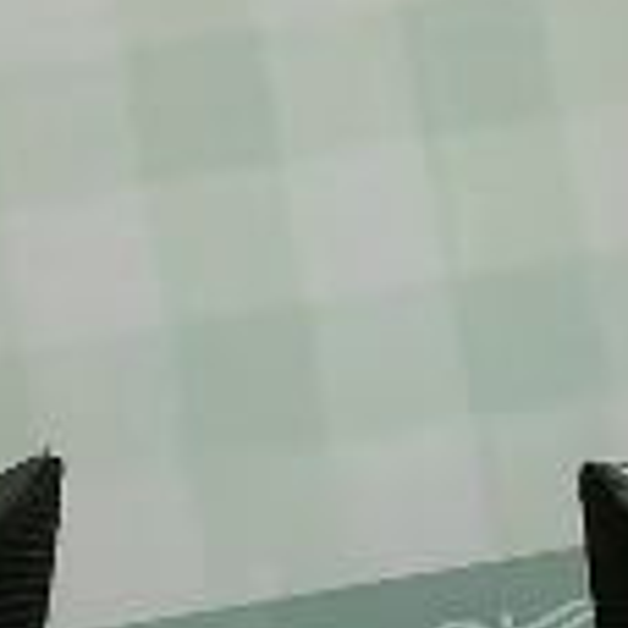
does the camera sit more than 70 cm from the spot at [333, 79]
no

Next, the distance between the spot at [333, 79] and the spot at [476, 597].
approx. 14.3 cm

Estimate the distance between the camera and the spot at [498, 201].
approx. 35.1 cm

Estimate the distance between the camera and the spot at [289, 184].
approx. 35.2 cm

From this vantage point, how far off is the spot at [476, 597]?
approx. 35.0 cm

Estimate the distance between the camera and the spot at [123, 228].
approx. 35.2 cm

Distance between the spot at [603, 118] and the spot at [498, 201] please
approx. 3.6 cm

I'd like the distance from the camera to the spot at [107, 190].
approx. 35.2 cm

